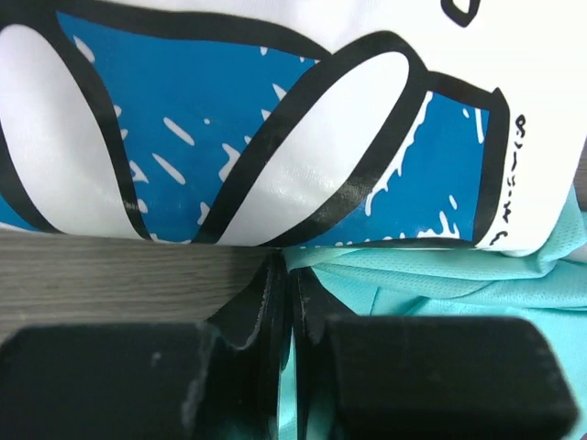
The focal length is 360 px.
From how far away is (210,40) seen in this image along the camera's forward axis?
9.0 centimetres

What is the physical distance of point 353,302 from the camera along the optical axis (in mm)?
150

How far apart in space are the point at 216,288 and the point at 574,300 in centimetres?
15.6

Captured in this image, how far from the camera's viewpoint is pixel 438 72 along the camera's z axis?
107 millimetres

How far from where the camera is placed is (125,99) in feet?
0.289

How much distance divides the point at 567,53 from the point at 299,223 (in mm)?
106

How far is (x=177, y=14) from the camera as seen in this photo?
3.43 inches

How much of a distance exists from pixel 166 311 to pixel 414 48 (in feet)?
0.426

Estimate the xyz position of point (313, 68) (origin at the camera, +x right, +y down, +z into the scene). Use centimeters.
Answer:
(0.5, -4.2, 9.8)

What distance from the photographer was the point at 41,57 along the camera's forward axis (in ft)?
0.265

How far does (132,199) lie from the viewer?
95 millimetres

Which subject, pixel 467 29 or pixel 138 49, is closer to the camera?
pixel 138 49

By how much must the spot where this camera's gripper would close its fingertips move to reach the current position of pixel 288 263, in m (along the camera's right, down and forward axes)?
(0.001, -0.003, -0.021)

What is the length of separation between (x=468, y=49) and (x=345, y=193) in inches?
2.27

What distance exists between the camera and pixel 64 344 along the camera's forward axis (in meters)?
0.032

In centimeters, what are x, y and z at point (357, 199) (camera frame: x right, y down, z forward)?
(1.9, -0.7, 11.0)

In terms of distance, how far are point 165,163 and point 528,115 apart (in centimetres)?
11.8

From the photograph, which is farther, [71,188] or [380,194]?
[380,194]

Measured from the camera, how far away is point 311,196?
0.107 m

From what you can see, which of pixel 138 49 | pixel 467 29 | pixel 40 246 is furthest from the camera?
pixel 40 246

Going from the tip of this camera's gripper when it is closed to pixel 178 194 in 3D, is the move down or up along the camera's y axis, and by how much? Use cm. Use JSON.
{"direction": "up", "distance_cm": 2.6}

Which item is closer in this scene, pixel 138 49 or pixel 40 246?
pixel 138 49

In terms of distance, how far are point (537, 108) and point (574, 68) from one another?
0.74 inches

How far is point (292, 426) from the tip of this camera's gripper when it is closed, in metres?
0.071

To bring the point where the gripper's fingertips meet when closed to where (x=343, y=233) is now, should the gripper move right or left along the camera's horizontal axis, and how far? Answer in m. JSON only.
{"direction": "right", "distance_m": 0.019}

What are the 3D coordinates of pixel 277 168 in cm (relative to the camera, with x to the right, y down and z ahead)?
(-0.5, -1.5, 10.3)

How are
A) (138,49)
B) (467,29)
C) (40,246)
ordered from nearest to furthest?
(138,49) < (467,29) < (40,246)
